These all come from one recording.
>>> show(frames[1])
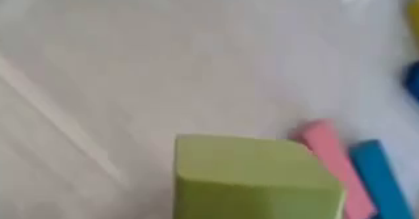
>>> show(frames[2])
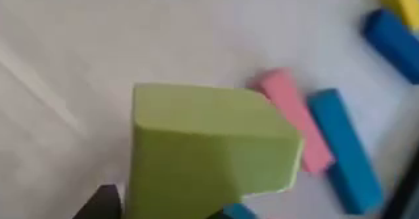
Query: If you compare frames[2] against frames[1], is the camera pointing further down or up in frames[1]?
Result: up
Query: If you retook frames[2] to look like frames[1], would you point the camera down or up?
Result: up
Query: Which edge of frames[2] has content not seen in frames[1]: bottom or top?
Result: bottom
